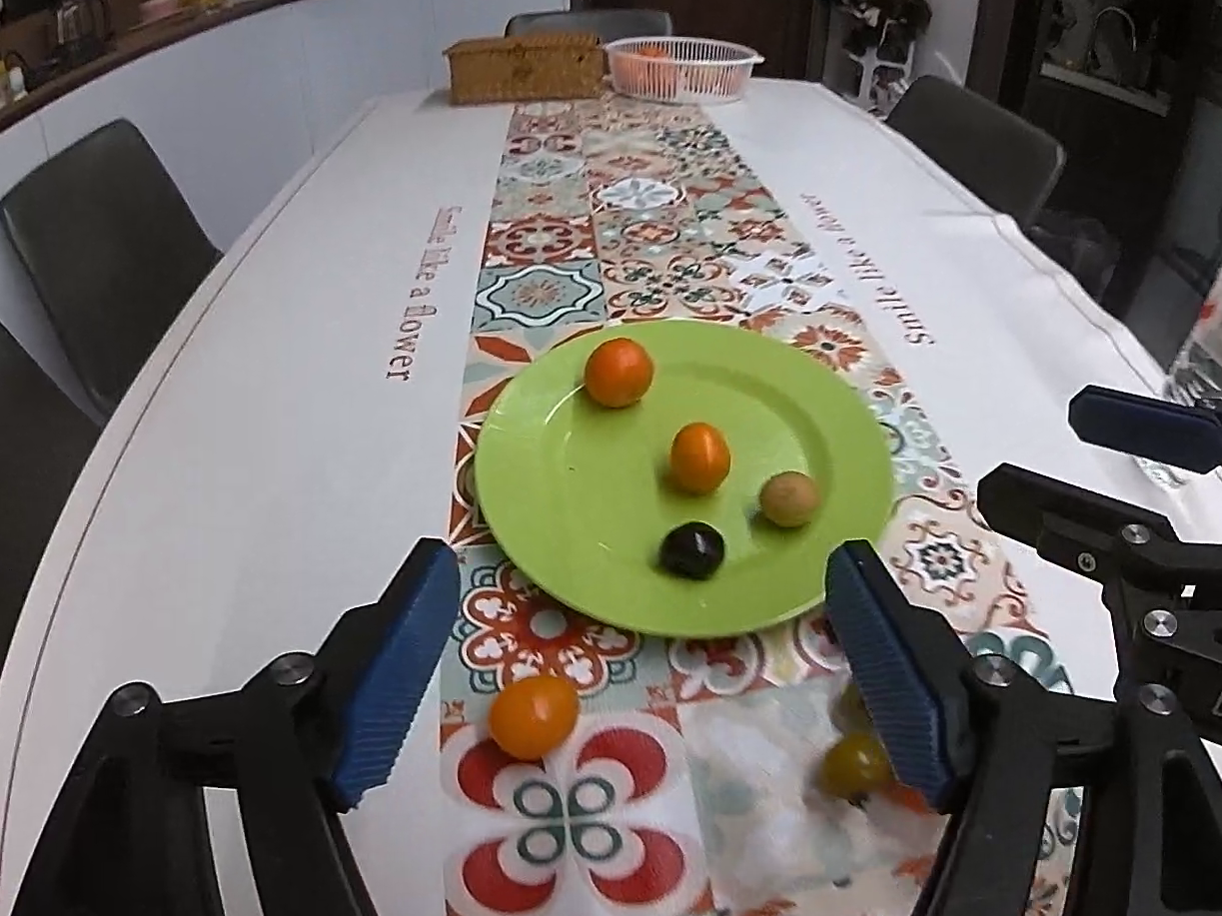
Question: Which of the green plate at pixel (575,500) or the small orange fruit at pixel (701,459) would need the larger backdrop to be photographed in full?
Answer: the green plate

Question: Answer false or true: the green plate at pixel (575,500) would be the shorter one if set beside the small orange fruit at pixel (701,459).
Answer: false

